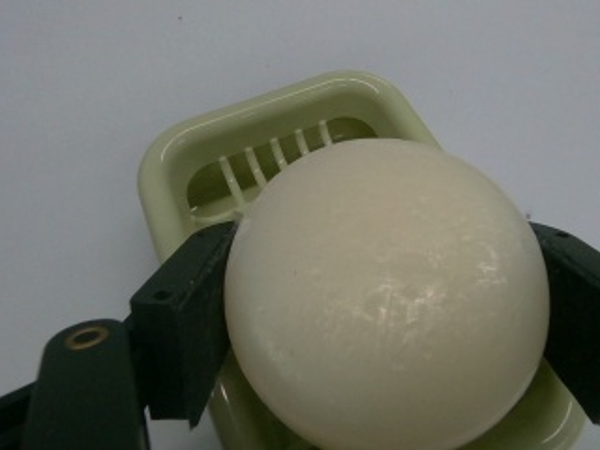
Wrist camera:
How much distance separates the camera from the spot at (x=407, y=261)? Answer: Depth: 69 millimetres.
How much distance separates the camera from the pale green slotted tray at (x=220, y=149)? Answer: Depth: 128 millimetres.
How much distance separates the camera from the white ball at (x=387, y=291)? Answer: Depth: 67 millimetres.
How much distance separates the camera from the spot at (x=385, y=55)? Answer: Depth: 178 millimetres.
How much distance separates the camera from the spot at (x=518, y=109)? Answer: Depth: 164 millimetres.
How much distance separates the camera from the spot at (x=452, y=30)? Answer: Depth: 184 millimetres.
